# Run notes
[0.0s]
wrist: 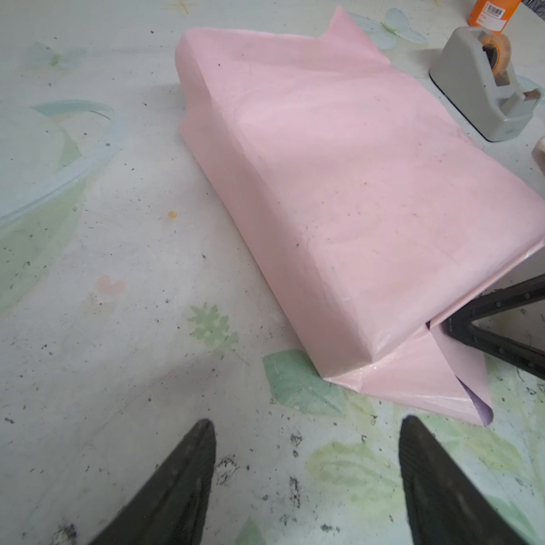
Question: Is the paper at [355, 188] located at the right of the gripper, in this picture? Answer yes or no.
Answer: Yes.

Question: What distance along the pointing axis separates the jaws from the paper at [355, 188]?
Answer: 8.9cm.

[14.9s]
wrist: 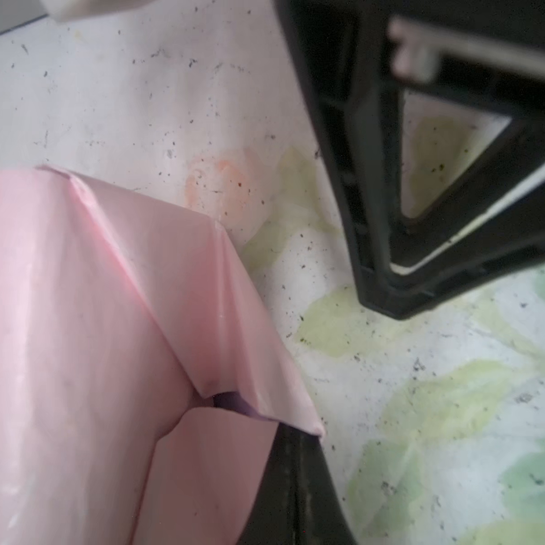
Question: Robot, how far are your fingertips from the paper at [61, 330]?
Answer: 6.9cm.

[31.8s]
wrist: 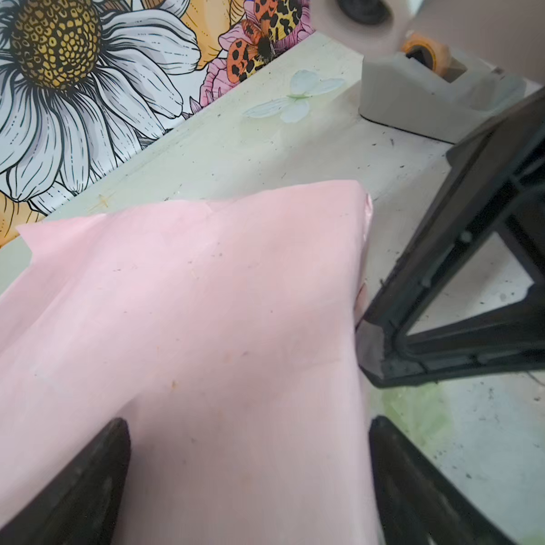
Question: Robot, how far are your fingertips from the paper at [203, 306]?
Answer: 4.7cm.

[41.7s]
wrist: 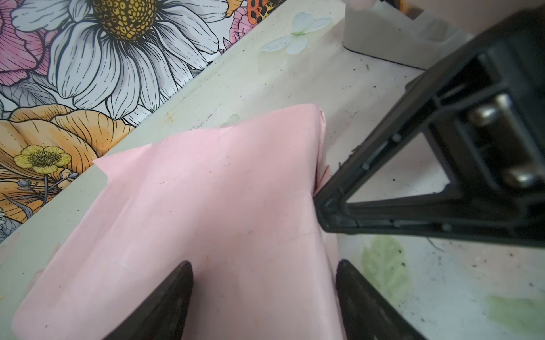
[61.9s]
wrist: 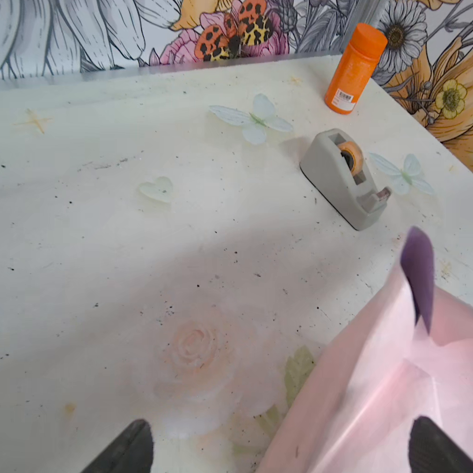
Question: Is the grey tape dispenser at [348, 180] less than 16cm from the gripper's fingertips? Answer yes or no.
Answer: No.

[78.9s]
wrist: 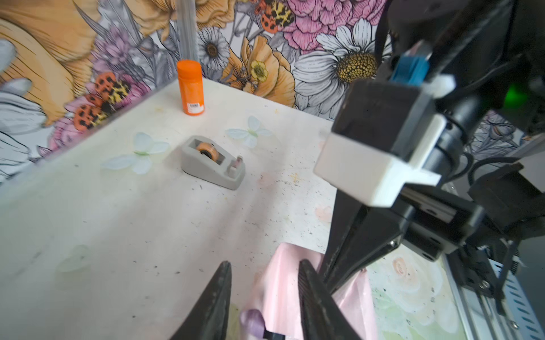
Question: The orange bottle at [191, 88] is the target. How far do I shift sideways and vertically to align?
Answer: 16.3cm to the left / 3.6cm up.

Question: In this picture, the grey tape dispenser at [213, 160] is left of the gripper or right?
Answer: Left.

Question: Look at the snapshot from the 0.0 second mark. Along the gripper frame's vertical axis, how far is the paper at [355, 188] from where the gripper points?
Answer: 5.1cm up.

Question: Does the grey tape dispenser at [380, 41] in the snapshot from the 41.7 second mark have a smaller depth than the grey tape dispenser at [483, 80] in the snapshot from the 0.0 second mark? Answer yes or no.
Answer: Yes.

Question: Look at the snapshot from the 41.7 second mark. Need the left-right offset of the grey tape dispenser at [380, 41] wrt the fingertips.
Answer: 13.1cm to the right.

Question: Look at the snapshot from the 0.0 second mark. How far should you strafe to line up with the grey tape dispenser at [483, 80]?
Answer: 18.4cm to the right.

